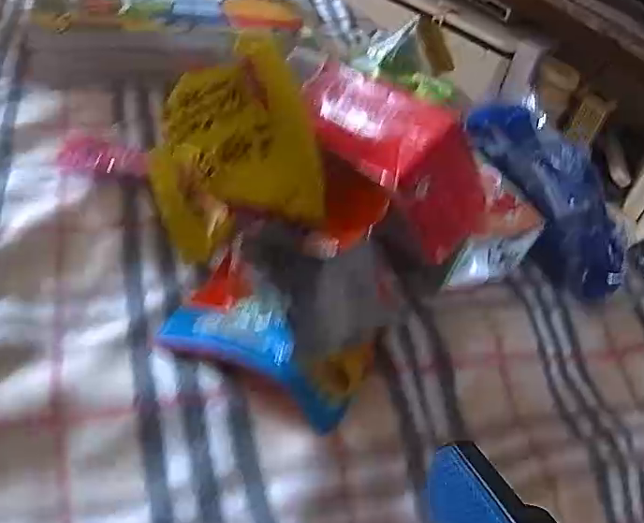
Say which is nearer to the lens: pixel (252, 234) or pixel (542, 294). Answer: Pixel (252, 234)
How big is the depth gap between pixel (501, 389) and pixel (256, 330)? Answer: 3.1 centimeters
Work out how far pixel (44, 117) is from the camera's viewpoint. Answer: 23.9 centimeters
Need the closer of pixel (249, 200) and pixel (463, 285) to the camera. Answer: Pixel (249, 200)
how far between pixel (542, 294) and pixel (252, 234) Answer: 14.5 centimeters
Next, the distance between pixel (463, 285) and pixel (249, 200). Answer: 10.1 centimeters
